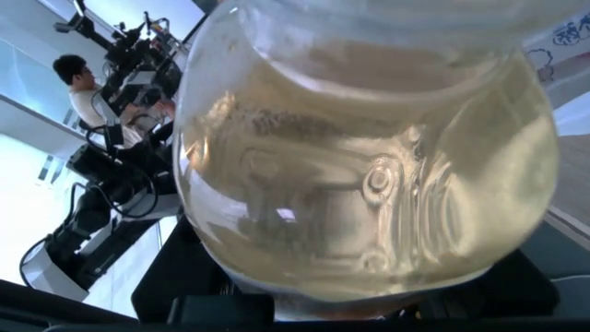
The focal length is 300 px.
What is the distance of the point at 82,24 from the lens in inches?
62.84

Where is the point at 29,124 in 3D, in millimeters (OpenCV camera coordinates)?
(-2176, -316, 2478)

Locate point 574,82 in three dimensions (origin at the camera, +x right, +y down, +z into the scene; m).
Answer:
(0.451, -0.129, 0.481)

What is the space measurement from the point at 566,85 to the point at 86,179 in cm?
87.2

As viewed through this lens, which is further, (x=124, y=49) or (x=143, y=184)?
(x=124, y=49)

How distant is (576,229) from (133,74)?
5.775 ft

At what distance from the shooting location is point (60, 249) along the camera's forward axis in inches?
24.10

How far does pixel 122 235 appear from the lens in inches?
25.20

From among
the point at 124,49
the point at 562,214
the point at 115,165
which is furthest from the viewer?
the point at 124,49

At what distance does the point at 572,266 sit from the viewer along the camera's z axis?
34.71 inches

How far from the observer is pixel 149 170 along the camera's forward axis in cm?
61.3

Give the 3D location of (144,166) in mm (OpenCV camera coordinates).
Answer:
(-301, 6, 609)

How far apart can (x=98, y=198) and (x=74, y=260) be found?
158mm

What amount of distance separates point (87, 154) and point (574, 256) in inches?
51.05

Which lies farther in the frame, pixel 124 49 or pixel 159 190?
pixel 124 49

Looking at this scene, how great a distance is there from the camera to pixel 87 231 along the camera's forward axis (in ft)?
1.99

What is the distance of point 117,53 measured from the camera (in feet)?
5.42

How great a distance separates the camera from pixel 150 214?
0.61 metres

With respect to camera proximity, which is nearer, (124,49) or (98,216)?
(98,216)

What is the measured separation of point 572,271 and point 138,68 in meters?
1.98

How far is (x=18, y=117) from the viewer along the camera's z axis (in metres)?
2.41

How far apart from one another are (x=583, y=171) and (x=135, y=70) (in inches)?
70.03

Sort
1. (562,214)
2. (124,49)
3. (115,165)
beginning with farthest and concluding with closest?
(124,49), (115,165), (562,214)
